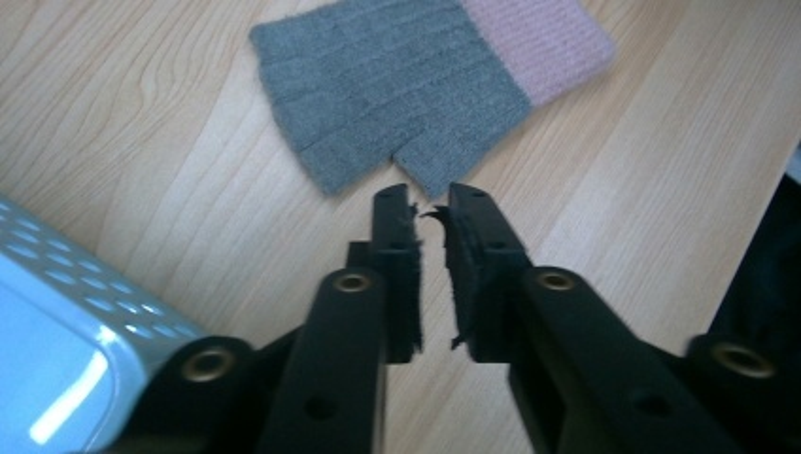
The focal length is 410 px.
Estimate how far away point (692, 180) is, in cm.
19.9
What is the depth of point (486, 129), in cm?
18.9
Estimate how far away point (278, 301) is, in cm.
17.6
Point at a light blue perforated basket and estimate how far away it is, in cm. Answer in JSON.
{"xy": [89, 335], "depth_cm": 9.2}
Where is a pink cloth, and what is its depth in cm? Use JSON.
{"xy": [552, 44], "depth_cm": 19.3}
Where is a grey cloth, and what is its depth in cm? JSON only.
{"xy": [388, 80], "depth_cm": 19.4}
